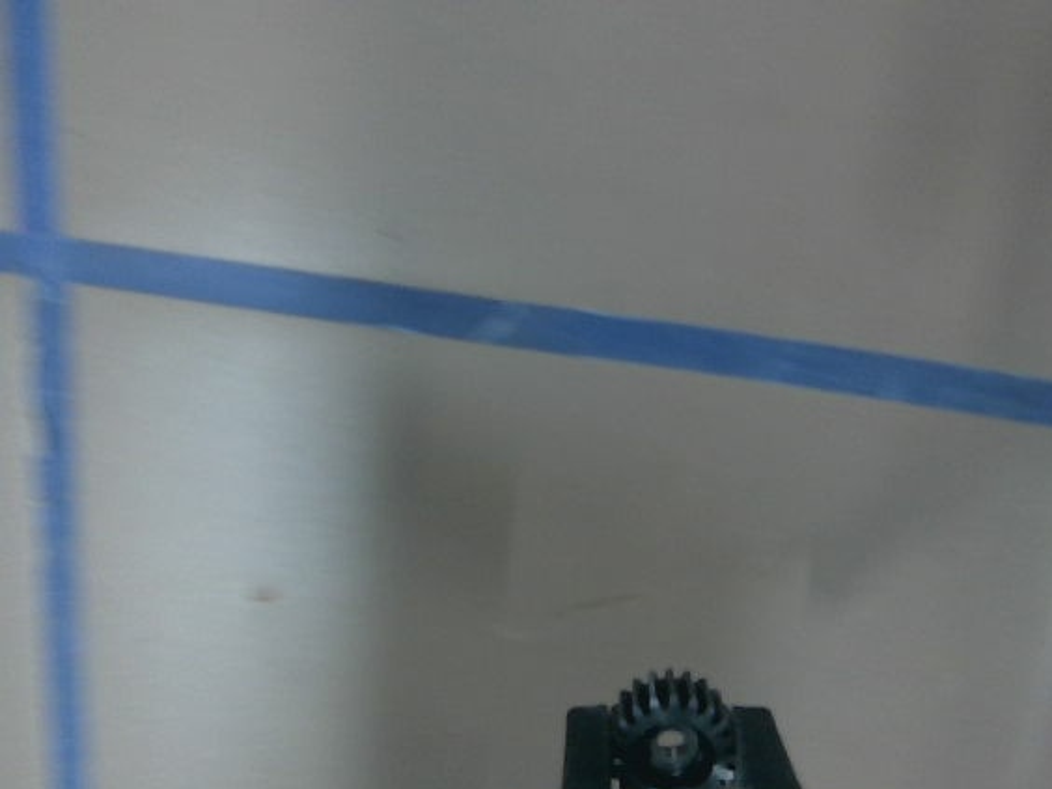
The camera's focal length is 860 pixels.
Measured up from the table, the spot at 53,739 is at 0 mm.
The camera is 191 mm above the table.
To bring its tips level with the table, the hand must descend 47 mm.
